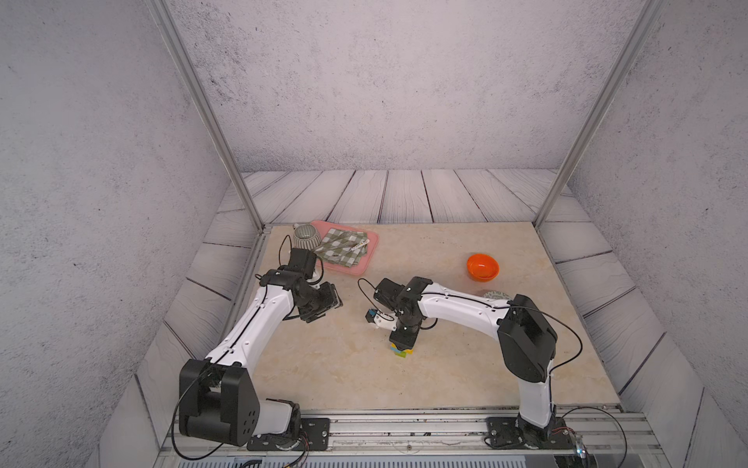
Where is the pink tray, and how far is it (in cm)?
(323, 227), 125.8 cm
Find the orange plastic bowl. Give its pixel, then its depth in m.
(484, 267), 1.057 m
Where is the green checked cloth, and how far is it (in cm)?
(340, 247), 114.9 cm
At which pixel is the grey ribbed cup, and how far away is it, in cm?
(306, 235), 118.0 cm
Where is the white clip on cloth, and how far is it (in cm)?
(363, 241), 114.6 cm
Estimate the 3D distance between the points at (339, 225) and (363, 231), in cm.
12.4
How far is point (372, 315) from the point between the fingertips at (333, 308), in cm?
12.1
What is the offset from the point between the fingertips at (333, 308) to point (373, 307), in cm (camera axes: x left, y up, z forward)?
-11.6, 1.4, -4.8
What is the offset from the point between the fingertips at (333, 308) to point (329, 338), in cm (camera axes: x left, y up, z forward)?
2.7, -11.0, 8.3
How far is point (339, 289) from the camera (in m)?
1.043
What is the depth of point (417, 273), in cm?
108.1
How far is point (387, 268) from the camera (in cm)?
109.4
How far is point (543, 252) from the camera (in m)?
1.145
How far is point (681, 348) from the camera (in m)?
0.678
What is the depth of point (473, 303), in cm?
55.5
